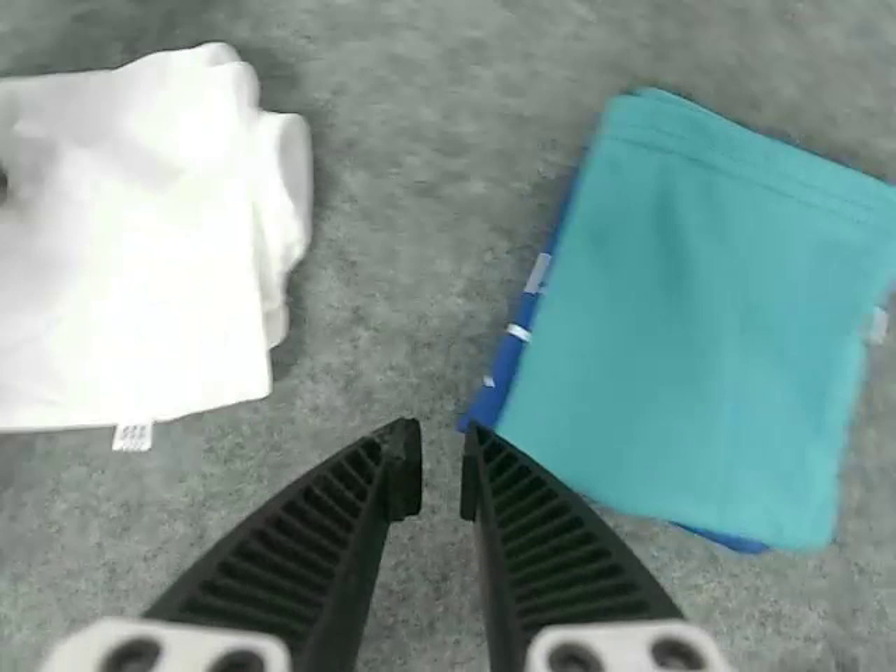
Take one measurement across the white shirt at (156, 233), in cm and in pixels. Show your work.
Physical size ≈ 15.9 cm
Edges: (156, 53), (156, 422)
Size in the image = 422 - 53 = 369 px
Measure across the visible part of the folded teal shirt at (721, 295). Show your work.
Physical size ≈ 16.6 cm
Edges: (631, 513), (784, 145)
Size in the image = sqrt((784 - 631)^2 + (513 - 145)^2) = 399 px
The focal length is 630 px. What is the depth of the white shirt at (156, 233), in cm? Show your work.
Depth = focal length * physical size / size in the image = 630 * 15.9 / 369 = 27.1 cm
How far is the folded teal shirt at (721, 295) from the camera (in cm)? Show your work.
Depth = focal length * physical size / size in the image = 630 * 16.6 / 399 = 26.2 cm
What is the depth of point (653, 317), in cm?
26.6
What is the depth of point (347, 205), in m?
0.28
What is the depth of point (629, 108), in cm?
26.4
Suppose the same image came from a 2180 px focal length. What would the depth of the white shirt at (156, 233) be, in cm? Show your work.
Depth = focal length * physical size / size in the image = 2180 * 15.9 / 369 = 93.9 cm
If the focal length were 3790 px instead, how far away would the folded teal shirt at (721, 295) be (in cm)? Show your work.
Depth = focal length * physical size / size in the image = 3790 * 16.6 / 399 = 157.7 cm
